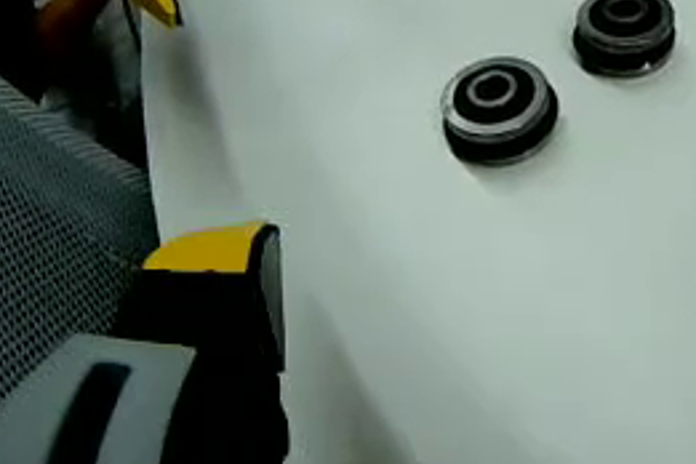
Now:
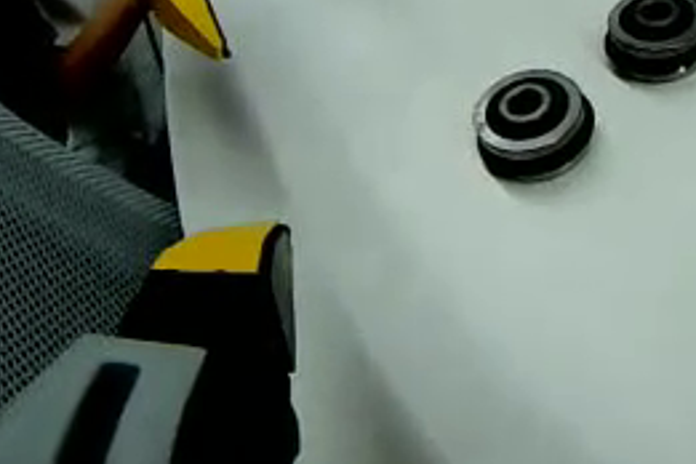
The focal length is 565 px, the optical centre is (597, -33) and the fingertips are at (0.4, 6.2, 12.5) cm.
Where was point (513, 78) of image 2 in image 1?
[481, 64]
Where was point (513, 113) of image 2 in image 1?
[480, 98]
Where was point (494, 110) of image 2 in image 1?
[462, 94]
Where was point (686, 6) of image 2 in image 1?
[654, 4]
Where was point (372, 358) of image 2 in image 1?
[347, 355]
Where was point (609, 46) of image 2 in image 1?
[577, 40]
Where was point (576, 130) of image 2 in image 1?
[540, 118]
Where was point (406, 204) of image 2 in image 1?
[368, 183]
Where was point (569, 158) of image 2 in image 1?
[533, 144]
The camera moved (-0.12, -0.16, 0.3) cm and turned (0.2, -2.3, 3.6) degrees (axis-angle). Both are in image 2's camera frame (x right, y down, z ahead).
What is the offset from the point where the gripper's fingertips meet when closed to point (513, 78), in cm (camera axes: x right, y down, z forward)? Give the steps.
Match in image 1: (481, 64)
Lens distortion: small
Corrected for the turn = (481, 64) rotated by (-0.2, 2.3, -3.6) degrees = (511, 72)
Shift in y = 72 - 78 = -6 px, too small to triangulate
Depth: about 21.3 cm
Right of the camera = (x - centre x) * depth / focal length = (513 - 597) * 21.3 / 565 = -3.2 cm
Down from the camera = (y - centre y) * depth / focal length = (78 - (-33)) * 21.3 / 565 = 4.2 cm
From the fingertips = (right, down, depth) - fingertips = (-3.2, 4.2, 21.3) - (0.4, 6.2, 12.5) = (-3.6, -2.0, 8.8) cm
Between the fingers? no
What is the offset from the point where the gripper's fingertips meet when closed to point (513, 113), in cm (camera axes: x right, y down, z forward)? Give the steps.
Match in image 1: (480, 98)
Lens distortion: small
Corrected for the turn = (480, 98) rotated by (-0.2, 2.3, -3.6) degrees = (512, 105)
Shift in y = 105 - 113 = -8 px, too small to triangulate
Depth: about 19.8 cm
Right of the camera: about -3.0 cm
Down from the camera: about 5.3 cm
From the fingertips = (right, down, depth) - fingertips = (-3.0, 5.3, 19.8) - (0.4, 6.2, 12.5) = (-3.4, -0.9, 7.3) cm
Between the fingers? no
